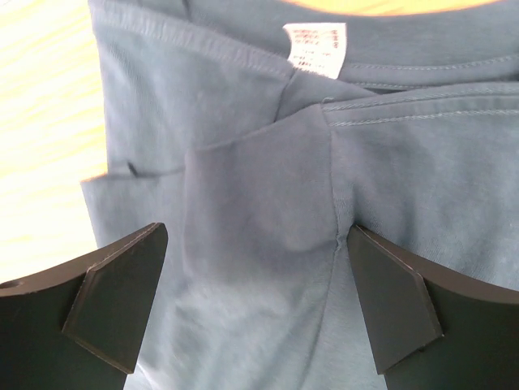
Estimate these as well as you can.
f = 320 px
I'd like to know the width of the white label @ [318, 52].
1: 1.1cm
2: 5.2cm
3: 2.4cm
3: 2.4cm
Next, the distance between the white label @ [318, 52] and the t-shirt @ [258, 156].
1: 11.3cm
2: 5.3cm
2: 5.3cm
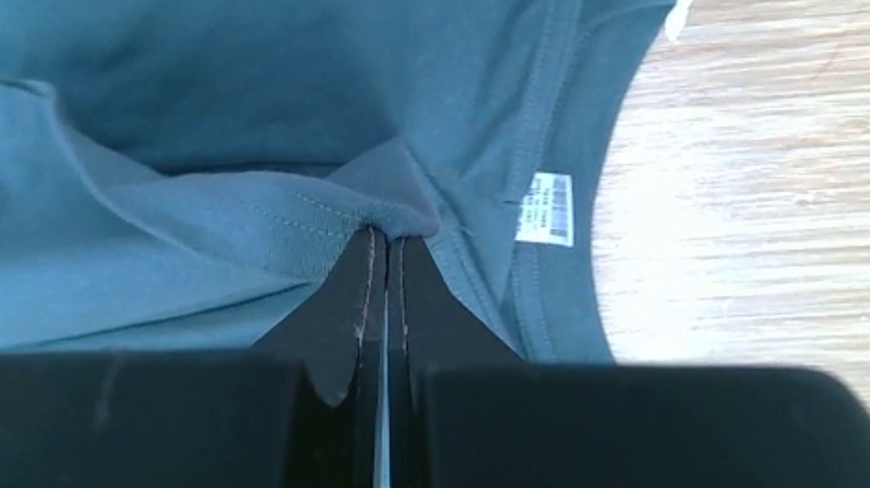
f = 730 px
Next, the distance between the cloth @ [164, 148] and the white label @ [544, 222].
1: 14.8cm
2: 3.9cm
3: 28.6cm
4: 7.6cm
1: 14.8cm
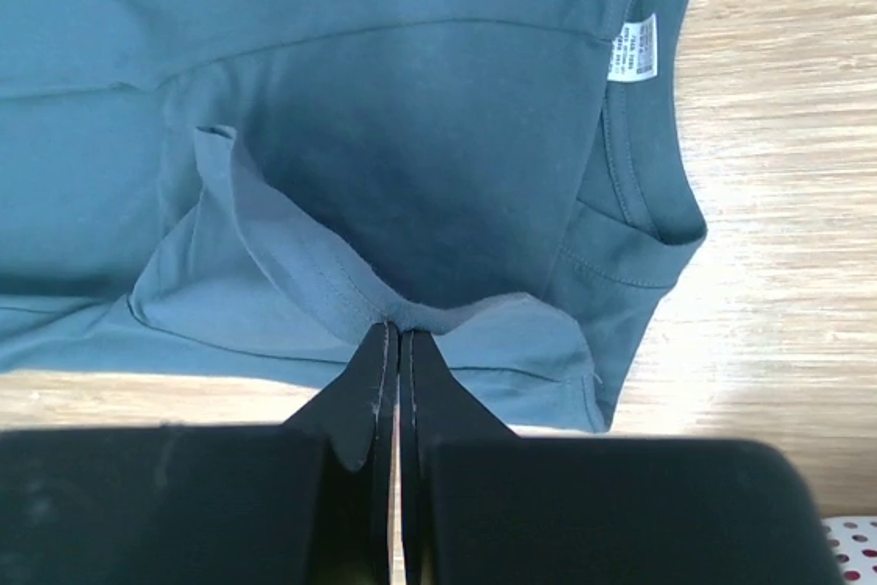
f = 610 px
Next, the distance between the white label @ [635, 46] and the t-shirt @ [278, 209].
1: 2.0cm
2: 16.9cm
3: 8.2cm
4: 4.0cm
2: 16.9cm
